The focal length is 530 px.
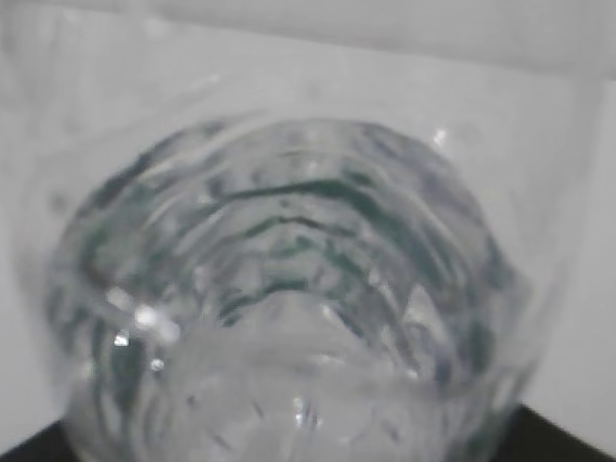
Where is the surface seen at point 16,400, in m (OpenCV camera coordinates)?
(-0.111, 0.064, 0.203)

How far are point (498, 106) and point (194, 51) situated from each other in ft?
0.803

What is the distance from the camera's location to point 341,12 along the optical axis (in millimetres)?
445

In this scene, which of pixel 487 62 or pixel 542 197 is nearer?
pixel 542 197

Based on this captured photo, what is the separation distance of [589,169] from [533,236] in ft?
0.249

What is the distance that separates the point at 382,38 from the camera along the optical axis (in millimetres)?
452

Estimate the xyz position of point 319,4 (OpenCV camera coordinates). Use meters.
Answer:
(0.009, -0.189, 0.445)

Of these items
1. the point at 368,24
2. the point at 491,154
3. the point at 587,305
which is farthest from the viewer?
the point at 368,24

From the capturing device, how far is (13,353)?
21.9cm

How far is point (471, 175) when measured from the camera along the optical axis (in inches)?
12.78

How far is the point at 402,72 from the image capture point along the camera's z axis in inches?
16.62

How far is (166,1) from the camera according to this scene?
0.483 metres

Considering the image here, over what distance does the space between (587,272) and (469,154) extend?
0.110m

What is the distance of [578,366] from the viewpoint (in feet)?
0.725

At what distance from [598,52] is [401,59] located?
14.7cm

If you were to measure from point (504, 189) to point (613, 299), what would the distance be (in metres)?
0.091

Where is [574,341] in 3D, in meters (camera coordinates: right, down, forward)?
(0.112, 0.046, 0.230)

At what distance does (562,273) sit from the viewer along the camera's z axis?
26.3 centimetres

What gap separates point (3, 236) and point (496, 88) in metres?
0.342

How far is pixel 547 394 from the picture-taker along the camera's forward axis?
21.1 cm

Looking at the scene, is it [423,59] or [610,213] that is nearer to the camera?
[610,213]

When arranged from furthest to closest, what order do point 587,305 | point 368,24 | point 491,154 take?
point 368,24, point 491,154, point 587,305

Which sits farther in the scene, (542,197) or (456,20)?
(456,20)
